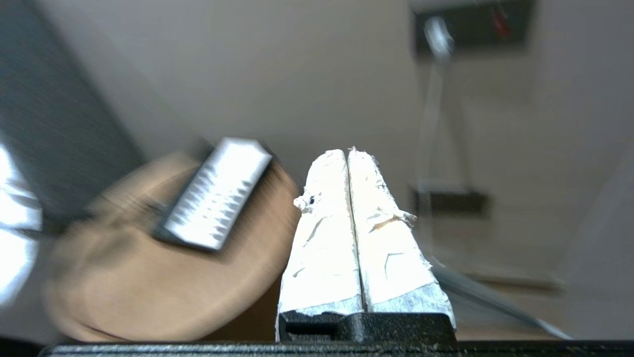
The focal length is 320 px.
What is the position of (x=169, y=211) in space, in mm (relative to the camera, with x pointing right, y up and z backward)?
(-258, -48, -563)

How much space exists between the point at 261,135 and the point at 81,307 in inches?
17.66

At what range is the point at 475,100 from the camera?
21.71 inches

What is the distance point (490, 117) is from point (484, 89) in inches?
2.23

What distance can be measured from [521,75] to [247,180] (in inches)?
18.68

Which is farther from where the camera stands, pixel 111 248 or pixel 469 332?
pixel 469 332

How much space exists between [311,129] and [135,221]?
1.266ft

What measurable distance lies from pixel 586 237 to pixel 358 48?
656 millimetres

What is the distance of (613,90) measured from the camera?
48.9 centimetres

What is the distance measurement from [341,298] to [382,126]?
60.1 cm

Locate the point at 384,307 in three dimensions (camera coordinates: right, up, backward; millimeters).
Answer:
(13, -25, -65)

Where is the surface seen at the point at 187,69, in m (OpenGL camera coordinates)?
(-0.262, 0.232, -0.652)

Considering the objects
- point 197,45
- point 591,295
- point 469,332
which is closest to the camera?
point 197,45

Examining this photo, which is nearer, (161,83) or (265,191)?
(265,191)

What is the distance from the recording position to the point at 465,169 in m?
0.665

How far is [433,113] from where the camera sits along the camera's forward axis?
1.931 feet

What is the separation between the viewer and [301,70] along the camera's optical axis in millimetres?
591

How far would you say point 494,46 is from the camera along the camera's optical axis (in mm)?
483

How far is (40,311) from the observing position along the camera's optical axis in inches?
27.13

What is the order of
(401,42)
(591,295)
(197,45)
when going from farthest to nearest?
(591,295) → (197,45) → (401,42)

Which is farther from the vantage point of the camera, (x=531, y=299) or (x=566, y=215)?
(x=531, y=299)

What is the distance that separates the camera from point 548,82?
0.502 m

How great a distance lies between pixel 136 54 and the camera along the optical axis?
65.6cm
